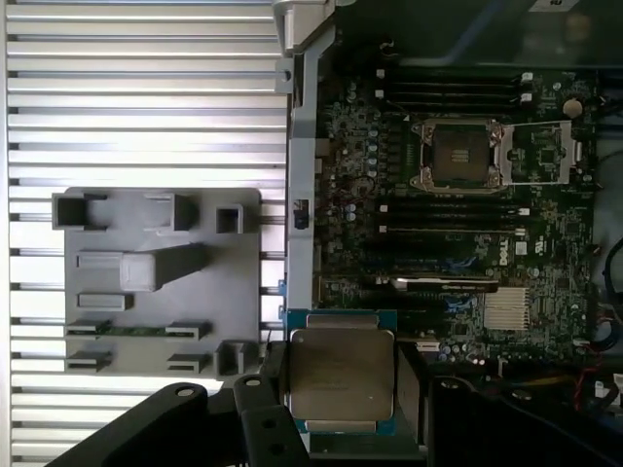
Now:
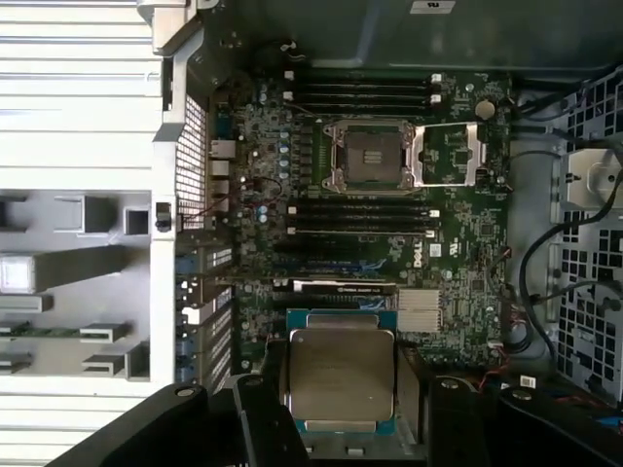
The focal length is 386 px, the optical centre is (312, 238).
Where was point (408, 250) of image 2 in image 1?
[494, 248]
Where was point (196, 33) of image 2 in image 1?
[326, 31]
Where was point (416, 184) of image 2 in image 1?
[504, 182]
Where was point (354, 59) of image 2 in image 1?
[445, 58]
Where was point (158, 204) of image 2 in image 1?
[297, 201]
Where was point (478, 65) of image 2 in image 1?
[564, 64]
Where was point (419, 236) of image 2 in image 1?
[505, 234]
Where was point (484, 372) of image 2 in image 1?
[578, 370]
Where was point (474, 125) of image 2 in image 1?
[567, 123]
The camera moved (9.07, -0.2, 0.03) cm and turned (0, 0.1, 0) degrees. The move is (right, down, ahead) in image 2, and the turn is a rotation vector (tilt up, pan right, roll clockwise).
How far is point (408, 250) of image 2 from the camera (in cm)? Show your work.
In image 1: (494, 248)
Lens distortion: small
Corrected for the turn = (494, 248) rotated by (0, -0.1, 0) degrees = (493, 248)
Shift in x = 493 - 408 = 85 px
Pixels from centre = 493 - 312 = 181 px
Depth = (focal length · move right - pixels from centre · move ahead) / shift = (386 · 9.07 - 181 · 0.03) / 85 = (3501.02 - 5.43) / 85 = 3495.59 / 85 = 41.1 cm
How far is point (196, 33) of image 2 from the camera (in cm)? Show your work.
In image 1: (326, 31)
Lens distortion: small
Corrected for the turn = (326, 31) rotated by (0, -0.1, 0) degrees = (325, 31)
Shift in x = 325 - 196 = 129 px
Pixels from centre = 325 - 312 = 13 px
Depth = (focal length · move right - pixels from centre · move ahead) / shift = (386 · 9.07 - 13 · 0.03) / 129 = (3501.02 - 0.39) / 129 = 3500.63 / 129 = 27.1 cm
